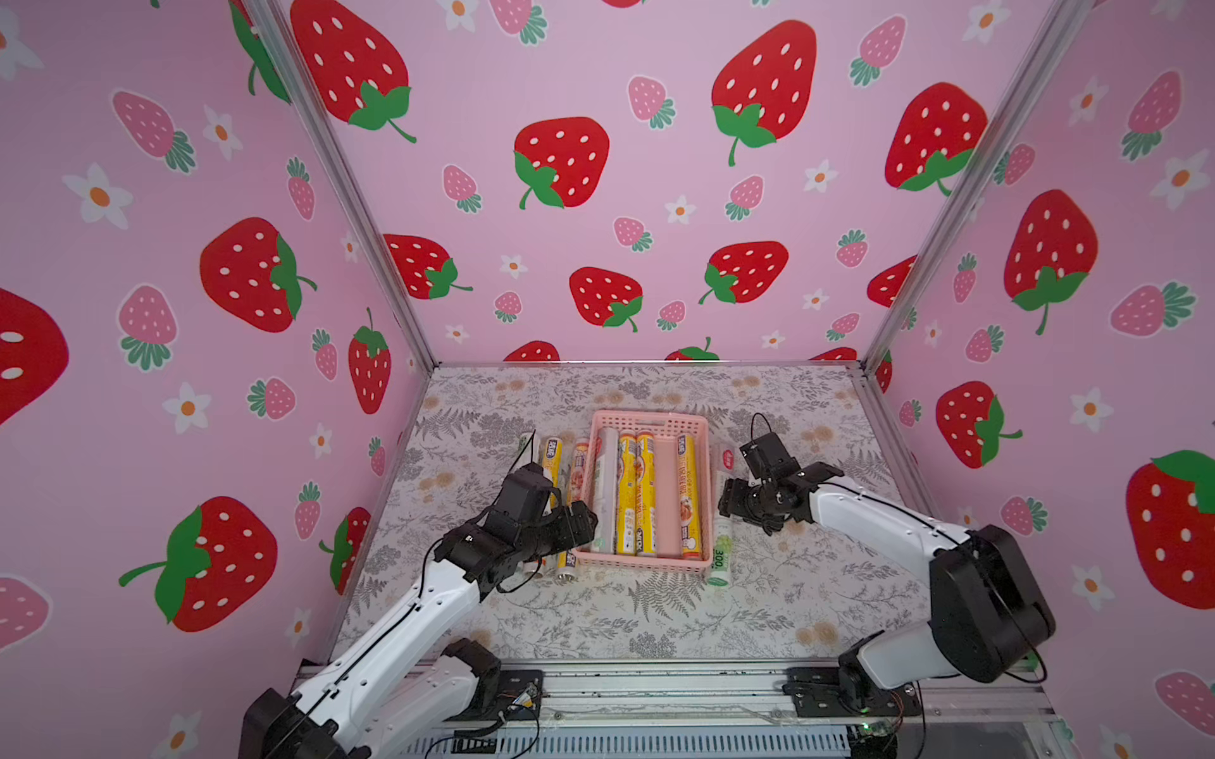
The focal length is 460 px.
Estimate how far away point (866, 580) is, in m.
0.876
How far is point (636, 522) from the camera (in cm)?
92.6
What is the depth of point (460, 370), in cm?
122.6
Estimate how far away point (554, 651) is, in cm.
80.3
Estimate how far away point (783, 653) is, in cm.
79.7
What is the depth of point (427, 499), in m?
0.984
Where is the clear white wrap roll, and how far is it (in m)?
(607, 442), 1.035 m
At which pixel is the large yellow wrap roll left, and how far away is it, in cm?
(567, 563), 86.2 cm
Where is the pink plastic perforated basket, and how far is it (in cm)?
(587, 561), 86.8 cm
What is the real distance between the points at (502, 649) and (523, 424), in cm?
49.6
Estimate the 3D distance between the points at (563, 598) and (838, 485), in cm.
53.3
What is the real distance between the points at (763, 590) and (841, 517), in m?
0.347
